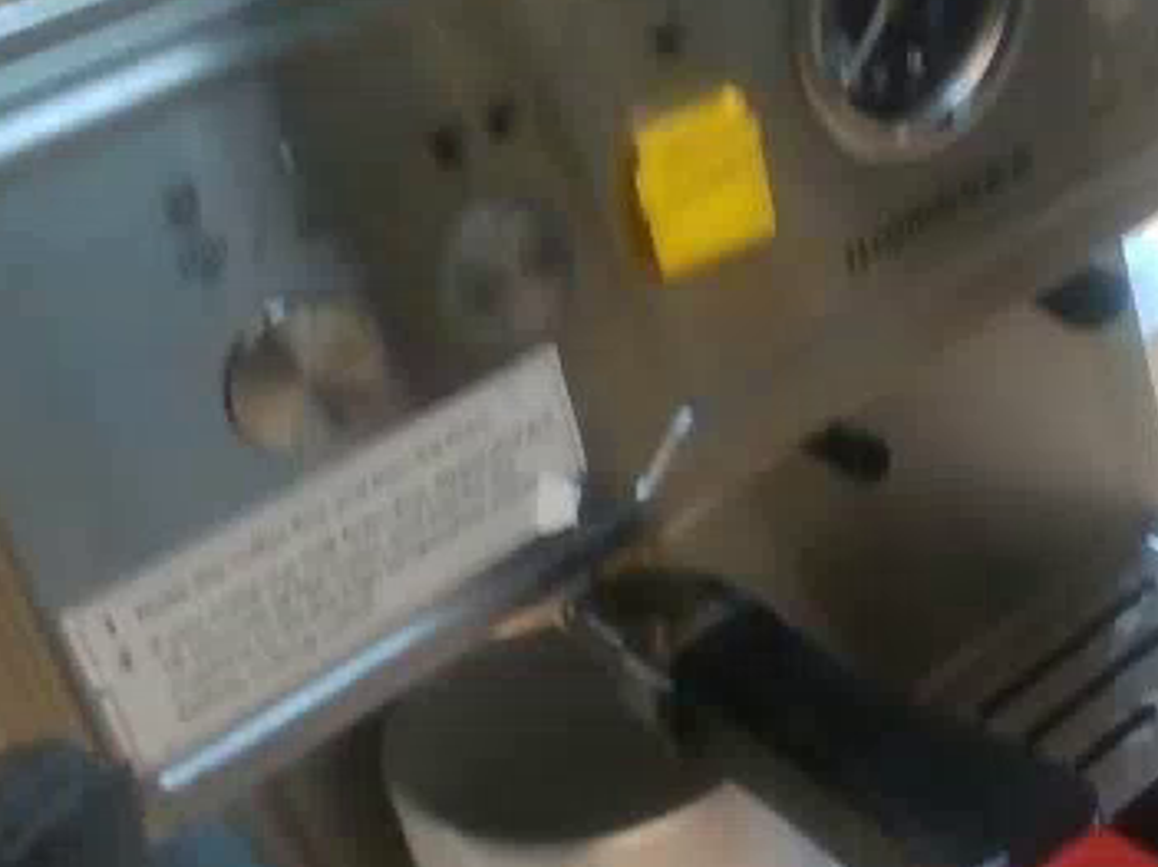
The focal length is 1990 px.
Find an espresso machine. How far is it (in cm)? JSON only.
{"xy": [430, 93], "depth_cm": 23.6}
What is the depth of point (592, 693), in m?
0.368
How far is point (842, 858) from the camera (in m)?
0.280
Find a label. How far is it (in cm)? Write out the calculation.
Position in the image: (219, 631)
Opposite edges: (96, 701), (575, 429)
Apparent size = √((575 - 96)² + (701 - 429)²) = 551 px
True size ≈ 6.8 cm
Depth = focal length · true size / apparent size = 1990 · 6.8 / 551 = 24.6 cm
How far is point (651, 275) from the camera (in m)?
0.267
